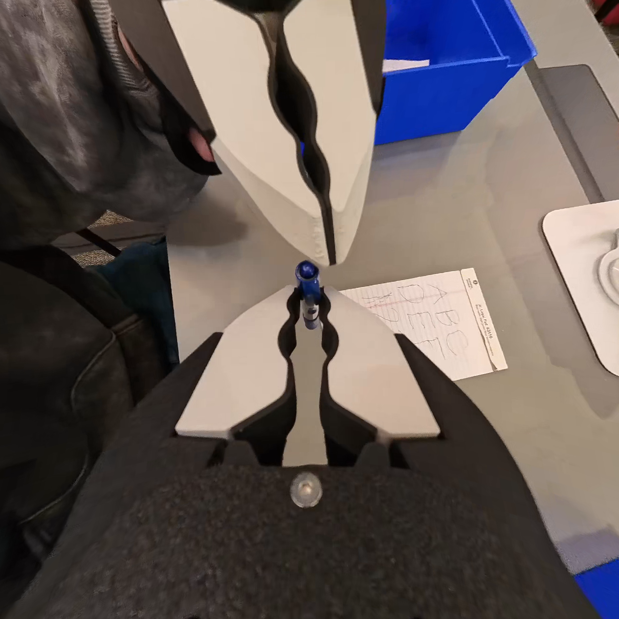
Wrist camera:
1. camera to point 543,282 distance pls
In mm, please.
I'd estimate 335 mm.
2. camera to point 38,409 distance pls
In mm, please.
I'd estimate 256 mm.
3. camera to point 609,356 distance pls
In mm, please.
I'd estimate 314 mm.
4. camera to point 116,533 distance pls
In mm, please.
I'd estimate 44 mm.
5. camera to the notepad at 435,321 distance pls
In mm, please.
I'd estimate 311 mm.
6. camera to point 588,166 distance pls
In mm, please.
I'd estimate 383 mm.
